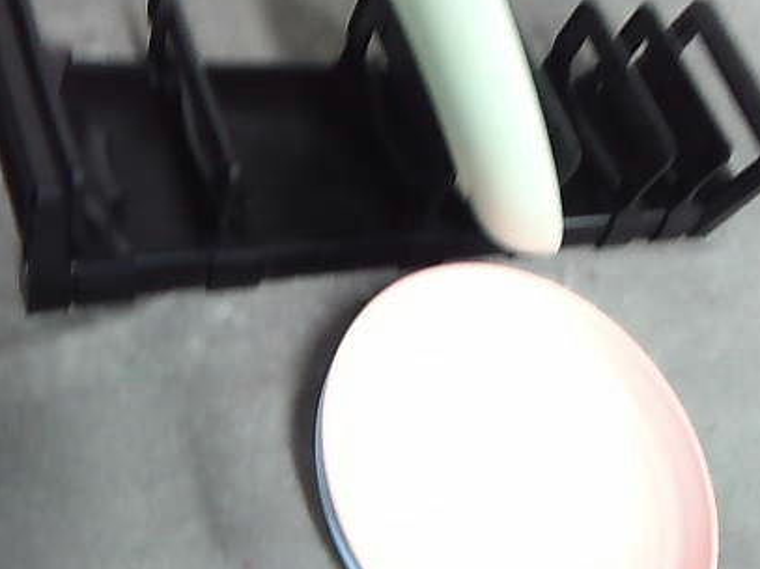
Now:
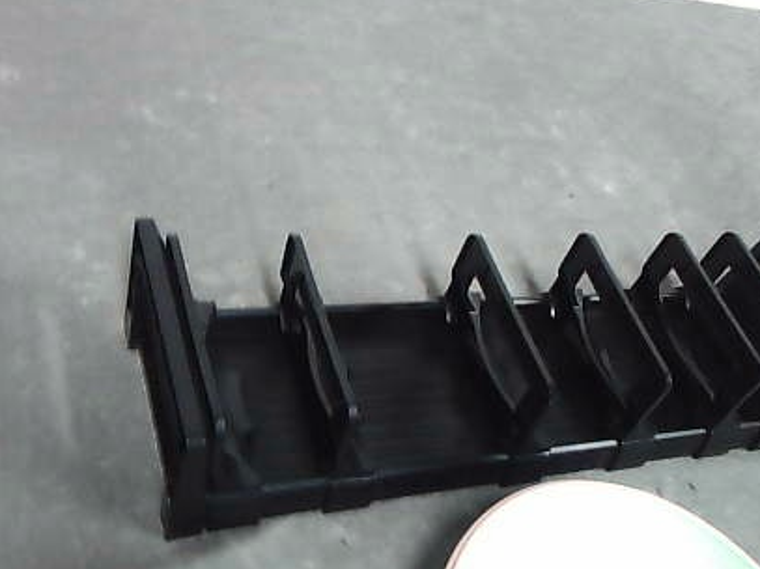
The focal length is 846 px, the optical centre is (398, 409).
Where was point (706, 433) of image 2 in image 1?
[610, 220]
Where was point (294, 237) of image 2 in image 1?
out of view
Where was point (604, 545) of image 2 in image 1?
[501, 330]
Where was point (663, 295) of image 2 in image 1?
[574, 74]
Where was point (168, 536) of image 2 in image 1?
[30, 308]
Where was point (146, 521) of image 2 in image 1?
[3, 292]
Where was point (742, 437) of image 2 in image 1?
[644, 226]
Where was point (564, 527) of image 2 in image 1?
[462, 310]
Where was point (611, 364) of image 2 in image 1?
hidden
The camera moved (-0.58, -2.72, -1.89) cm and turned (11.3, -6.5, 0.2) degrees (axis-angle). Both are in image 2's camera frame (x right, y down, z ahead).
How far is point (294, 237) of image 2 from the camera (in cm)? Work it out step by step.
In image 1: out of view, so can't triangulate
Estimated depth ≈ 39.3 cm
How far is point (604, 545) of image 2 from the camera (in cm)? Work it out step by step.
In image 1: (501, 330)
Lens distortion: small
Without the rotation = (501, 330) rotated by (-11.3, 6.5, -0.2) degrees = (601, 497)
Disparity in y = 497 - 545 = -48 px
Pixels from centre = 497 - 409 = 88 px
Depth = (focal length * move down - pixels from centre * move ahead) / disparity = (846 * (-2.72) - 88 * (-1.89)) / (-48) = (-2301.12 - (-166.32)) / (-48) = -2134.8 / (-48) = 44.5 cm
